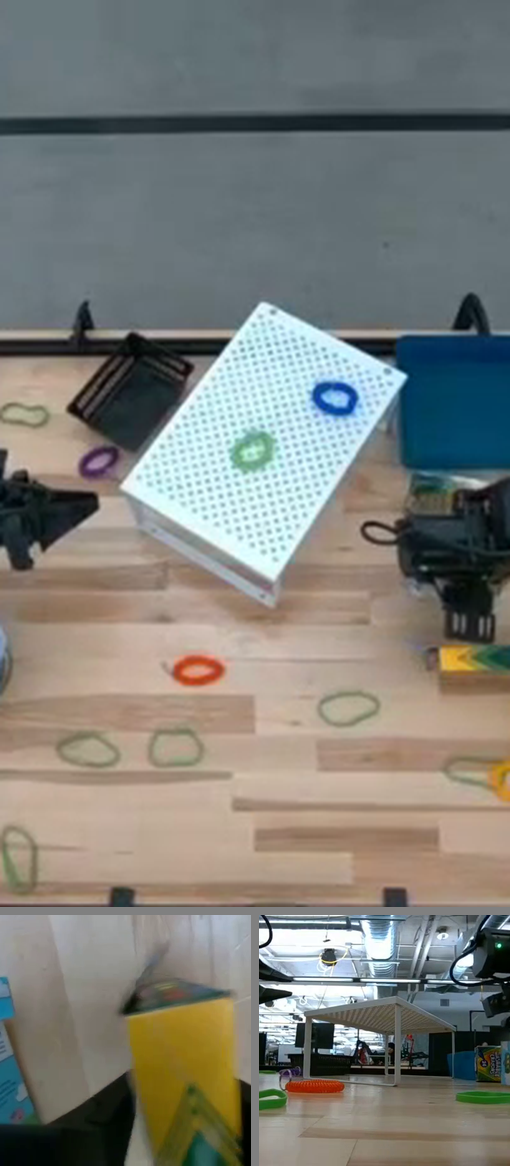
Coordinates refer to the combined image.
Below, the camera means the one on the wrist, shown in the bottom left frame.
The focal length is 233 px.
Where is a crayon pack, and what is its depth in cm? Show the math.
Location: (185, 1062)
Edges: (131, 1070), (235, 1061)
Apparent span = sqrt((235 - 131)^2 + (1070 - 1061)^2) = 104 px
True span ≈ 3.1 cm
Depth = focal length * true span / apparent span = 233 * 3.1 / 104 = 6.9 cm
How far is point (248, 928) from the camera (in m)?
0.119
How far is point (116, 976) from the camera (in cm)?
12.2
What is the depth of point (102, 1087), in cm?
14.0
